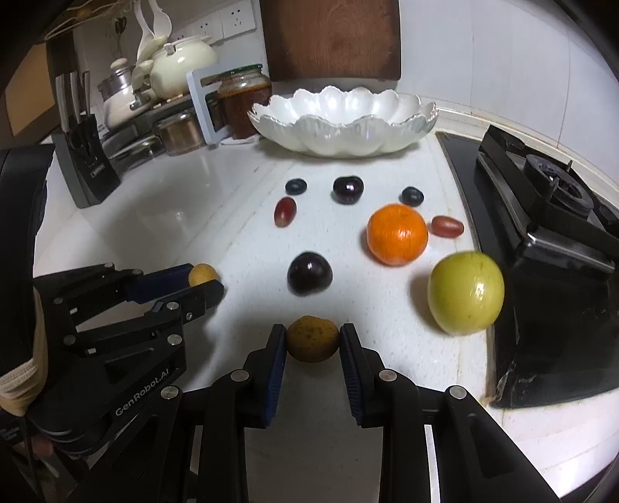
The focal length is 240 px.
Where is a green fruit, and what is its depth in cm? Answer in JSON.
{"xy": [466, 292], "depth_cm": 10.1}
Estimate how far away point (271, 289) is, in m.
0.165
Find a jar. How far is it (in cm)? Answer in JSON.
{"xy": [243, 97], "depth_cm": 32.2}
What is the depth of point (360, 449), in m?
0.093
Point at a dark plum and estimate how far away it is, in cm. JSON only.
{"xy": [309, 272], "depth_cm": 14.5}
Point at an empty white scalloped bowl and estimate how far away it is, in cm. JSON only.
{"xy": [344, 129], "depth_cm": 21.7}
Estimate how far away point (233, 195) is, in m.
0.257
